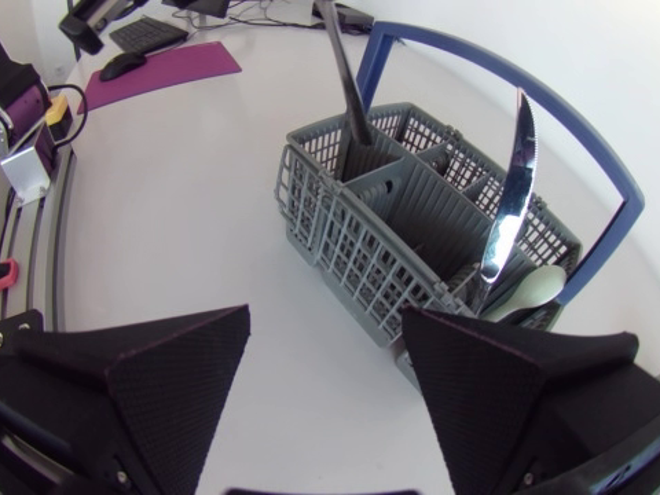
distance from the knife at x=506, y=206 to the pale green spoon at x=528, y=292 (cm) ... 6
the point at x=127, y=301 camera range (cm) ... 24
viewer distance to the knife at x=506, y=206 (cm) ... 16
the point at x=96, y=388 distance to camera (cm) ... 4
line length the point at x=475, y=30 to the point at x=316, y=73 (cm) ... 45
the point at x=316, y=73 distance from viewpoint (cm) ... 57
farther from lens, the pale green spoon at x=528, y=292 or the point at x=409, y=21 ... point at x=409, y=21
